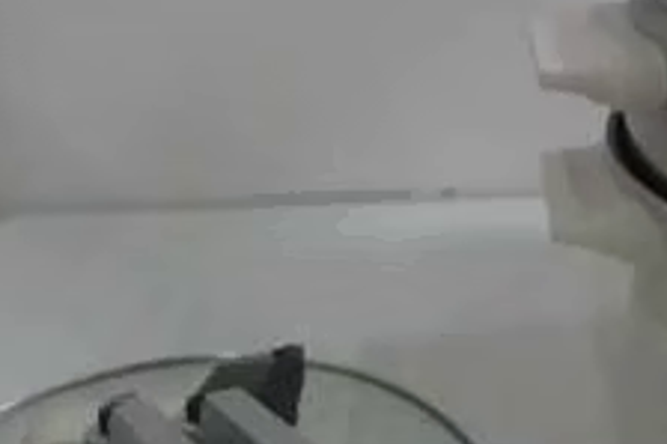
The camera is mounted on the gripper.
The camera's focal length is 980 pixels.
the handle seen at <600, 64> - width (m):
0.046
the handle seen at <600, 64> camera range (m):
0.341
